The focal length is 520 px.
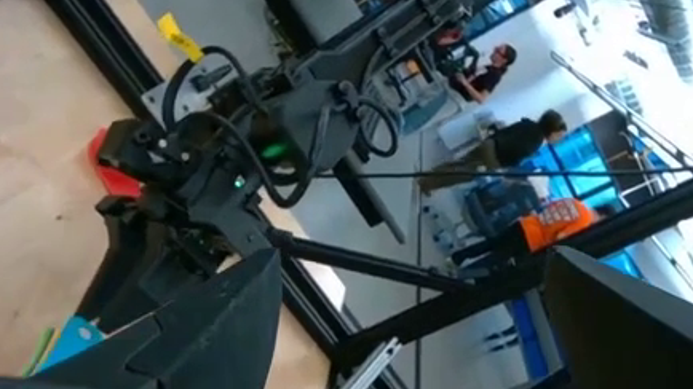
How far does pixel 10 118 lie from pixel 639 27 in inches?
182.98

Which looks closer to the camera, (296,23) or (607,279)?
(607,279)

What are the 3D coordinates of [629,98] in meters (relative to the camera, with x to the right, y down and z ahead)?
(2.624, -0.892, 4.618)

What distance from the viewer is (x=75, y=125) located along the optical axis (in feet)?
1.745

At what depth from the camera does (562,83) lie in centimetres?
484.1

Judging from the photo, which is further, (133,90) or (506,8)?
(506,8)

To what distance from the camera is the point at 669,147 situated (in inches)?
167.66

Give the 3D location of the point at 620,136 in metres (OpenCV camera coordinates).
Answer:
(2.581, -0.547, 4.717)

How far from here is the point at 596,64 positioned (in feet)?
15.532

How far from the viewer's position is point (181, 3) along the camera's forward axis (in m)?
2.640

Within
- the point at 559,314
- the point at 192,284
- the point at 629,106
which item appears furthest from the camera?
the point at 629,106

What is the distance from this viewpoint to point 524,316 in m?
4.186

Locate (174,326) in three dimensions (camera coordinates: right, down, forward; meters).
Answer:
(-0.023, 0.018, 0.070)

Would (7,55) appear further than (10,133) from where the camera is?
Yes

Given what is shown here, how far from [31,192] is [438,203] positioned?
4453mm

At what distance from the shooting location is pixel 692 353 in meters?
0.063

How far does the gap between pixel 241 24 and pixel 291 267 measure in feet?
9.104

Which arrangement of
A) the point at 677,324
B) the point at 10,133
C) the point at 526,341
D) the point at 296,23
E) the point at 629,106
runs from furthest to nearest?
1. the point at 629,106
2. the point at 526,341
3. the point at 296,23
4. the point at 10,133
5. the point at 677,324

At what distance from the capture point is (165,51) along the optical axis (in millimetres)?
737

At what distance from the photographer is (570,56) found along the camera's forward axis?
4.777 metres

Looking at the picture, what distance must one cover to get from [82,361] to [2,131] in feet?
1.571

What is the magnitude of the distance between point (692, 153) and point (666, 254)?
970 mm

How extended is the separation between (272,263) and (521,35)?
17.222 feet
